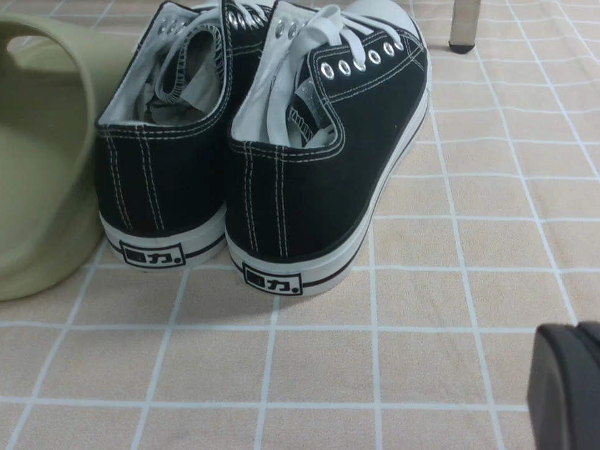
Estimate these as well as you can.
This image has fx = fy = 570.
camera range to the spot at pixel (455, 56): 462 mm.
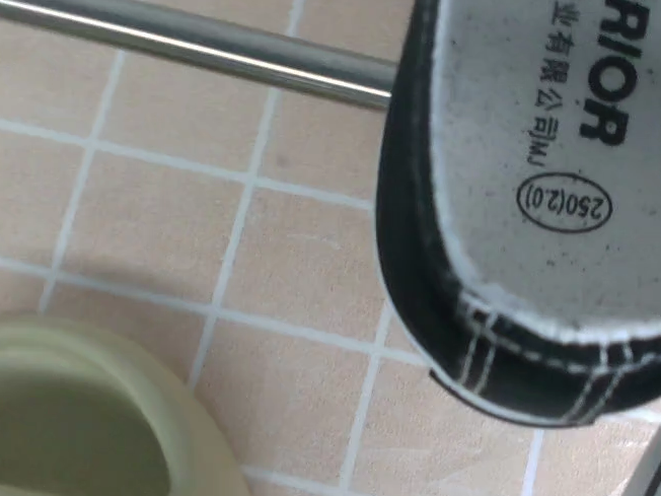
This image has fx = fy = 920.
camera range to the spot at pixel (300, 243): 266 mm.
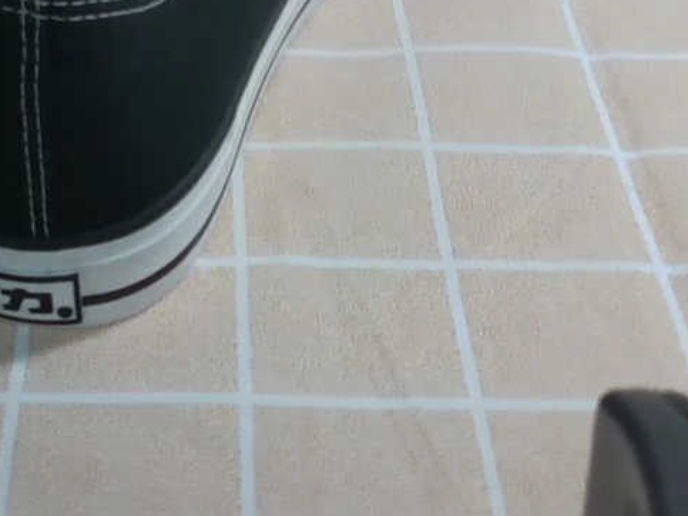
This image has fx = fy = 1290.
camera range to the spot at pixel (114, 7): 227 mm.
